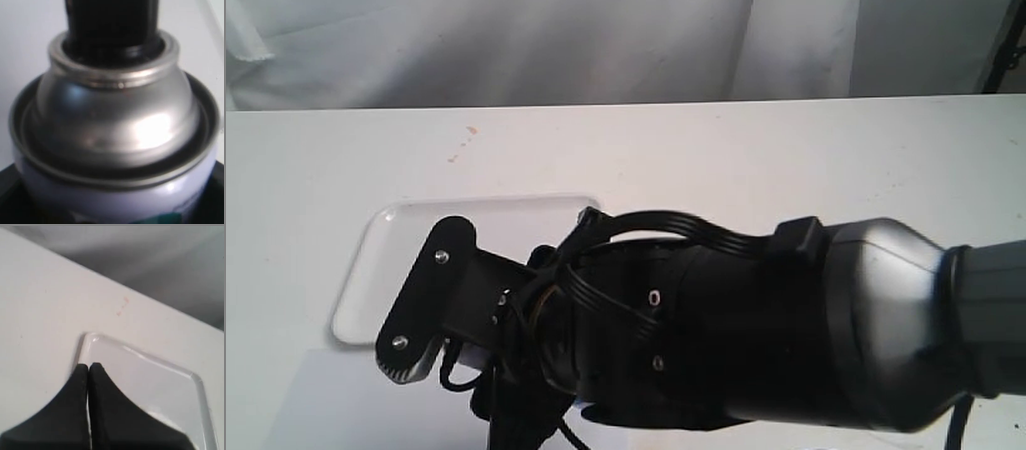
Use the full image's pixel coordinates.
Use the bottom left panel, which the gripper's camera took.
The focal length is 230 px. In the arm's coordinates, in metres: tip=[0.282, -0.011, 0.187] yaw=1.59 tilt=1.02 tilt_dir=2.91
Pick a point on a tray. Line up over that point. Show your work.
Tray: pixel (149, 389)
Spot straight below the gripper: (21, 448)
Gap right in the image ≈ 0.214 m
Gap up in the image ≈ 0.107 m
Image right, in the arm's axes = (cos(yaw), sin(yaw)) = (cos(1.59), sin(1.59)) = (-0.019, 1.000)
Image up, in the arm's axes = (-sin(yaw), cos(yaw)) = (-1.000, -0.019)
Move = gap right × image right + gap up × image up = 0.214 × (-0.019, 1.000) + 0.107 × (-1.000, -0.019) = (-0.111, 0.212) m
New position = tip + move = (0.282, -0.011) + (-0.111, 0.212) = (0.171, 0.201) m
Distance to move = √((-0.111)² + 0.212²) = 0.239 m
Already lined up (within 0.02 m)? 0.239 ≥ 0.02, so no
